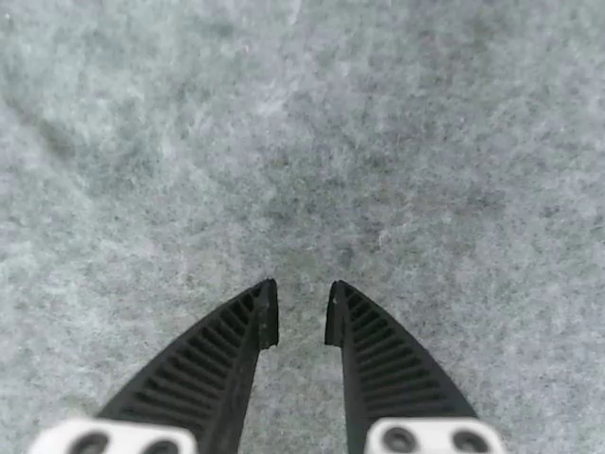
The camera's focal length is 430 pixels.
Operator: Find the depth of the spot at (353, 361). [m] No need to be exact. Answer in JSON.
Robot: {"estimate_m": 0.10}
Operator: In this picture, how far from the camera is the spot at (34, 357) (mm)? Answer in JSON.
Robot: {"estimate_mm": 137}
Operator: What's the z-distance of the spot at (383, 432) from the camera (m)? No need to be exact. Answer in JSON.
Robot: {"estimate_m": 0.07}
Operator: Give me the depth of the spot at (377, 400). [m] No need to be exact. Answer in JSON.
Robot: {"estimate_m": 0.09}
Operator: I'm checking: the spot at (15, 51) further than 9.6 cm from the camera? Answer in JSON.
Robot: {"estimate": true}
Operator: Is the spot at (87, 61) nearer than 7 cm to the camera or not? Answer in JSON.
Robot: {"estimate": false}
